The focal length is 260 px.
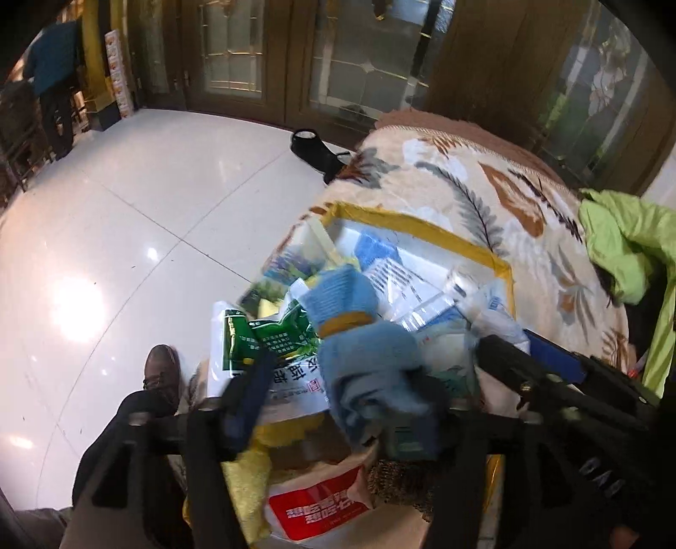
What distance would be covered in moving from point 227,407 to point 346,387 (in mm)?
48

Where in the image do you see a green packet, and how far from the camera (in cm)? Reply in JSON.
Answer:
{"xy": [270, 333], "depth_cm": 13.6}

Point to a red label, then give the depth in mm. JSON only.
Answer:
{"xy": [321, 506], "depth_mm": 109}

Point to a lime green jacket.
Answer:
[625,245]

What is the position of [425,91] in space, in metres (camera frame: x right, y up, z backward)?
(0.341, 0.732, -0.735)

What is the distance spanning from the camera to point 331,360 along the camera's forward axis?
0.104m

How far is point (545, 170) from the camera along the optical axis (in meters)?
0.389

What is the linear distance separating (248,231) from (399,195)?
592 millimetres

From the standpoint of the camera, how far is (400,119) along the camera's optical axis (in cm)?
44.9

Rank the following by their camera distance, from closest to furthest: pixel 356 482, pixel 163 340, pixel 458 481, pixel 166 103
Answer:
pixel 458 481 → pixel 356 482 → pixel 163 340 → pixel 166 103

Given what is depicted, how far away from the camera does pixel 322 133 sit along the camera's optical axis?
1.089 meters

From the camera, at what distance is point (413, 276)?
17.8 cm

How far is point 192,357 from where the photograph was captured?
55.7 centimetres

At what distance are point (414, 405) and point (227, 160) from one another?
116.1 centimetres

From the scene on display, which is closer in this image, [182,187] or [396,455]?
[396,455]

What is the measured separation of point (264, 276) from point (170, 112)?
1.978 metres

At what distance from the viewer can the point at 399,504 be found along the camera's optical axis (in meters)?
0.114

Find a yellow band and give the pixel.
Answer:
[346,323]

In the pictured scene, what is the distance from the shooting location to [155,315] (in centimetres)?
59.2

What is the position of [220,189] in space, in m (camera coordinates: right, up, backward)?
(-0.427, 0.358, -0.860)

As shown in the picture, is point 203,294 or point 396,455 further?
point 203,294
